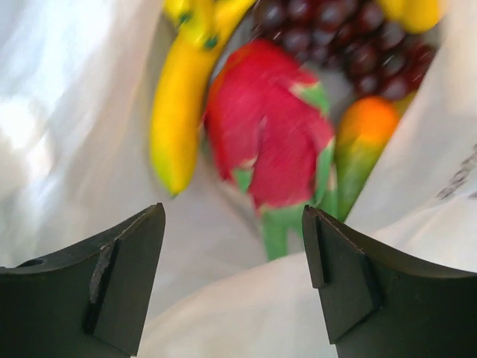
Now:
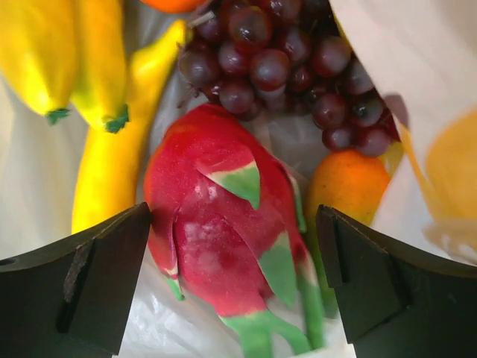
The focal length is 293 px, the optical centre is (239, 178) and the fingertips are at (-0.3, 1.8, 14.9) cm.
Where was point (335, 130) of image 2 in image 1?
[365, 78]
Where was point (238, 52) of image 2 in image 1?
[307, 0]
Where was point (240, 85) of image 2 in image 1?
[300, 30]
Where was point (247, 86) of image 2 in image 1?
[306, 31]
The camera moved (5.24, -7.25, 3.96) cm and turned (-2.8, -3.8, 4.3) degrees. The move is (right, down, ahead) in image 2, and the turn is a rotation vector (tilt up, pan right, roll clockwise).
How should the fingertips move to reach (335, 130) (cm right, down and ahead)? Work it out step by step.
In image 1: (365, 78)
Lens distortion: small
With the camera's turn undone = (365, 78) rotated by (2.8, 3.8, -4.3) degrees = (383, 48)
Disparity in y = 48 - 130 = -82 px
Pixels from centre = 48 - 178 = -130 px
Depth = (focal length · move down - pixels from centre · move ahead) / disparity = (293 · (-7.25) - (-130) · 3.96) / (-82) = (-2124.25 - (-514.8)) / (-82) = -1609.45 / (-82) = 19.6 cm
Right of the camera = (x - centre x) · depth / focal length = (335 - 239) · 19.6 / 293 = 6.4 cm
Down from the camera = (y - centre y) · depth / focal length = (130 - 178) · 19.6 / 293 = -3.2 cm
Offset = (right, down, depth) - fingertips = (6.4, -3.2, 19.6) - (-0.3, 1.8, 14.9) = (6.7, -5.0, 4.7) cm
If I closed now, would that point be between the fingertips? no
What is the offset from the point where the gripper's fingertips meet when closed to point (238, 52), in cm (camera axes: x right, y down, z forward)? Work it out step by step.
In image 1: (307, 0)
Lens distortion: small
With the camera's turn undone = (307, 0) rotated by (2.8, 3.8, -4.3) degrees = (316, -29)
Disparity in y = -29 - 52 = -81 px
Pixels from centre = -29 - 178 = -207 px
Depth = (focal length · move down - pixels from centre · move ahead) / disparity = (293 · (-7.25) - (-207) · 3.96) / (-81) = (-2124.25 - (-819.72)) / (-81) = -1304.53 / (-81) = 16.1 cm
Right of the camera = (x - centre x) · depth / focal length = (238 - 239) · 16.1 / 293 = -0.1 cm
Down from the camera = (y - centre y) · depth / focal length = (52 - 178) · 16.1 / 293 = -6.9 cm
Offset = (right, down, depth) - fingertips = (-0.1, -6.9, 16.1) - (-0.3, 1.8, 14.9) = (0.2, -8.7, 1.2) cm
If I closed now, would that point be between the fingertips? no
